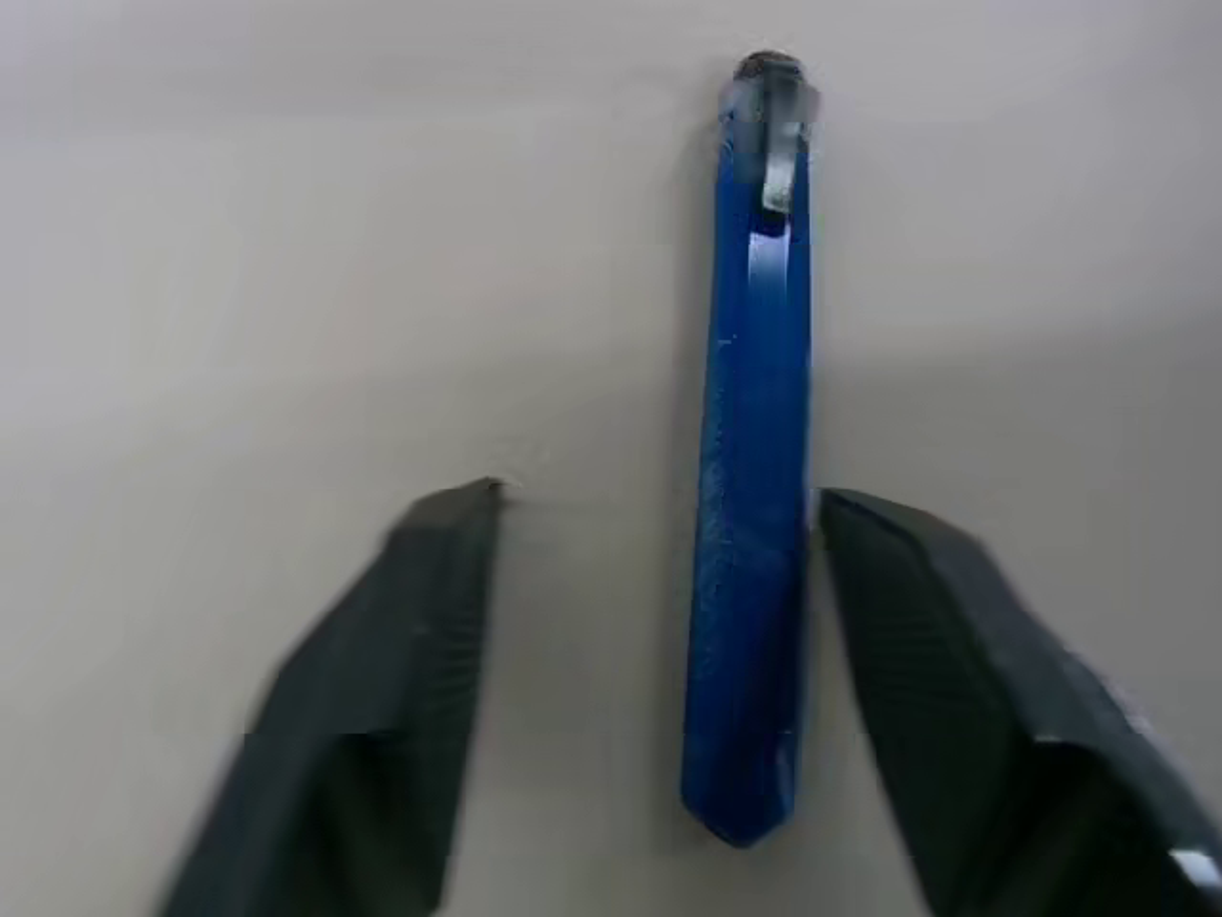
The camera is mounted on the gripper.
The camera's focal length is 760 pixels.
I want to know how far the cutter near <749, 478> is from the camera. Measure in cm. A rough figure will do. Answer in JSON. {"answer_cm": 9}
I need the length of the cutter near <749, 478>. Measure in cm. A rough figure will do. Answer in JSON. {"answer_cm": 11}
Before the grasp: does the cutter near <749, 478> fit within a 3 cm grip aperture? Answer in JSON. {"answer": true}
